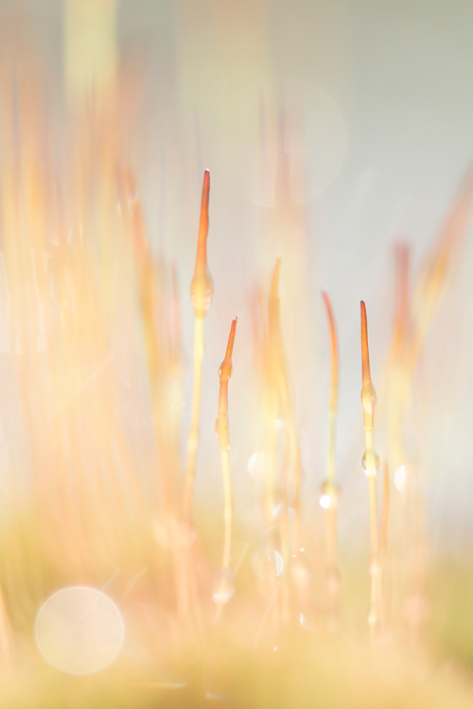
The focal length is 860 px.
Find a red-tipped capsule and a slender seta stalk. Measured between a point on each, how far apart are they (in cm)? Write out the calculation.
Red-tipped capsule: pixel (201, 267), depth ≈ 2.6 cm
Slender seta stalk: pixel (201, 312), depth ≈ 2.6 cm
Offset in the image plane ≈ 0.1 cm
Depth offset = 2.6 - 2.6 = 0.0 cm
Distance = sqrt(offset in the image plane^2 + depth offset^2) = sqrt(0.1^2 + 0.0^2) = 0.1 cm
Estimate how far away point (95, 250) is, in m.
0.03
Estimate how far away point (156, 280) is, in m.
0.03
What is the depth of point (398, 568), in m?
0.03
